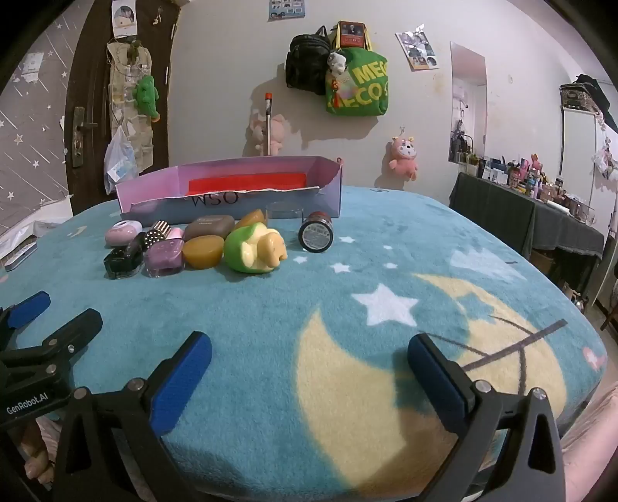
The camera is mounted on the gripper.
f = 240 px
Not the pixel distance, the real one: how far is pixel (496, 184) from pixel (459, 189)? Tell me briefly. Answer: About 11.3 inches apart.
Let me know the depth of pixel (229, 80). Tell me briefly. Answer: 38.4 inches, roughly.
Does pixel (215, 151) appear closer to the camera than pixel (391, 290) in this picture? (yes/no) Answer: No.
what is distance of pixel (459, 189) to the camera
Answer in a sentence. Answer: It's roughly 47.0 inches from the lens.
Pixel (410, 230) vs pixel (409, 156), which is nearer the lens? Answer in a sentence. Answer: I'd say pixel (410, 230).
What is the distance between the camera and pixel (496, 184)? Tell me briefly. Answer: Depth: 36.2 inches.
